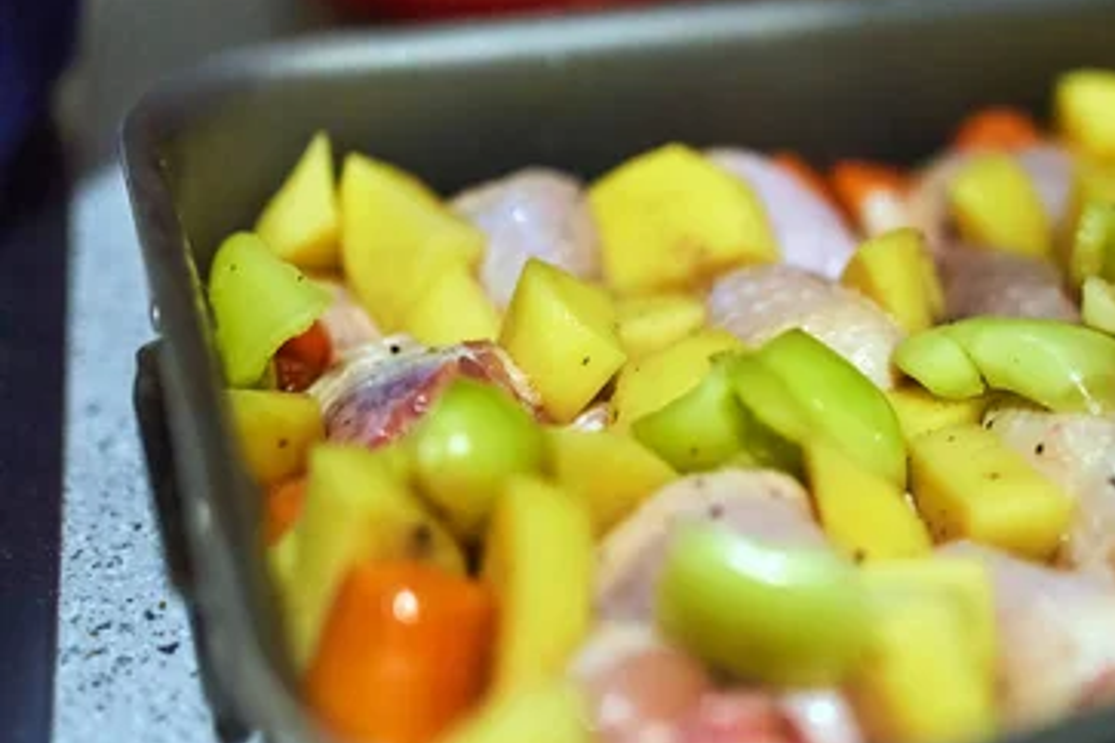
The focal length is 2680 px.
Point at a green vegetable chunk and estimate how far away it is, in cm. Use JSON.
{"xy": [763, 609], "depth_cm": 38.8}
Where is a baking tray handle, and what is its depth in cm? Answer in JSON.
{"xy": [179, 538], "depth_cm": 44.3}
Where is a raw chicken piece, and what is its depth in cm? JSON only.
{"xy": [1095, 640], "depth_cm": 41.4}
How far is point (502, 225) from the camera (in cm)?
55.6
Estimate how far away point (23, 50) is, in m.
0.598
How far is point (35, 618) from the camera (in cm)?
47.3
